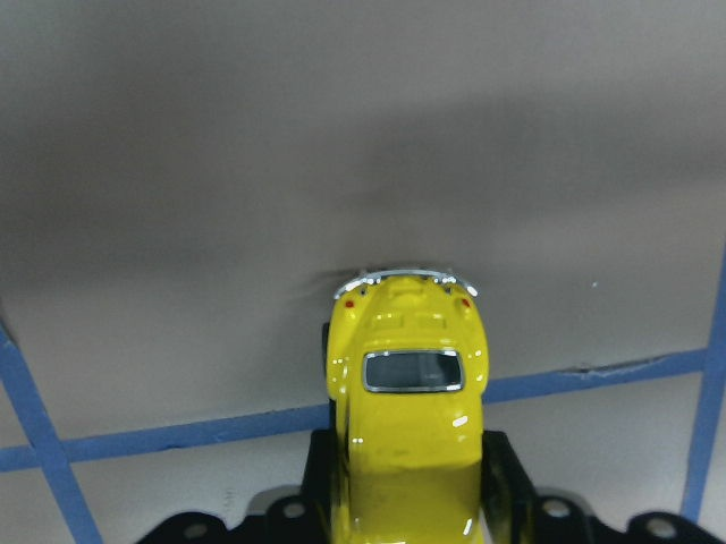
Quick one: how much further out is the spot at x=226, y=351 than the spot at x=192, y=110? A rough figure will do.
approximately 3 cm
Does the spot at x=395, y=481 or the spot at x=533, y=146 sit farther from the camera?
the spot at x=533, y=146
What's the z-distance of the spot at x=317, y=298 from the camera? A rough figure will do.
approximately 17 cm
